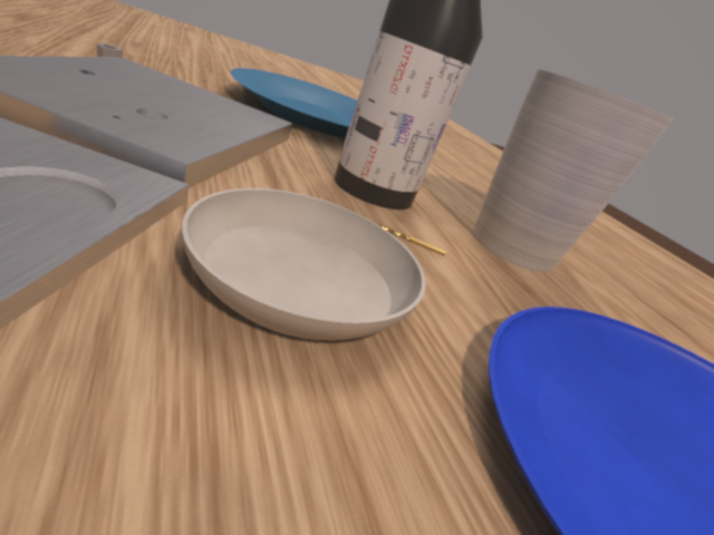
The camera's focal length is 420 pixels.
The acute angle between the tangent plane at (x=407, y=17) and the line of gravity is 0 deg.
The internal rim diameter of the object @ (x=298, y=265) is 10.4 centimeters.
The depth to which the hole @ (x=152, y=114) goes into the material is 0.5 centimeters.
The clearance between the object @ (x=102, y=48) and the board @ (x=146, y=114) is 5.0 centimeters.
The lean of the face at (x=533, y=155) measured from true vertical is 5 deg.
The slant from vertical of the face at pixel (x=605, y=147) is 4 deg.
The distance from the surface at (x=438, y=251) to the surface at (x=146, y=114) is 21.3 centimeters.
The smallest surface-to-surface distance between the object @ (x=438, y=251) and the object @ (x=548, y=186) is 5.1 centimeters.
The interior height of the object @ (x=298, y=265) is 1.6 centimeters.
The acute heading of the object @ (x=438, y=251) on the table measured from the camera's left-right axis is 16 deg.
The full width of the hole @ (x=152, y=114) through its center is 1.9 centimeters.
